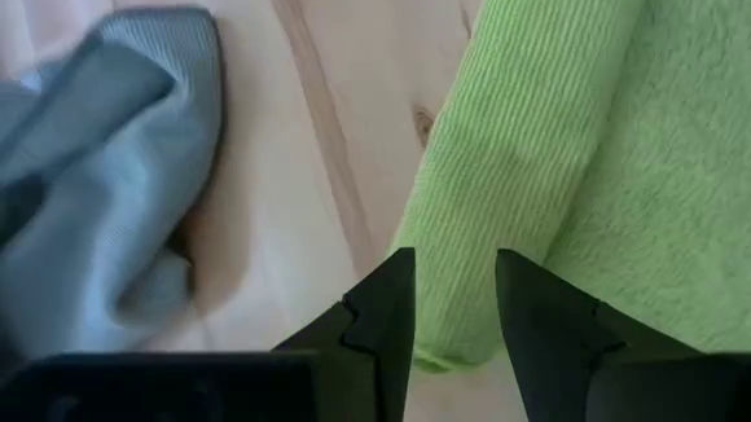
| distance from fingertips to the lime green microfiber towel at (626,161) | 6.7 cm |
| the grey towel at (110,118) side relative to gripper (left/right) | Left |
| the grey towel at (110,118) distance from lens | 18.2 cm |
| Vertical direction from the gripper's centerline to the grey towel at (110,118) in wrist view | Up |
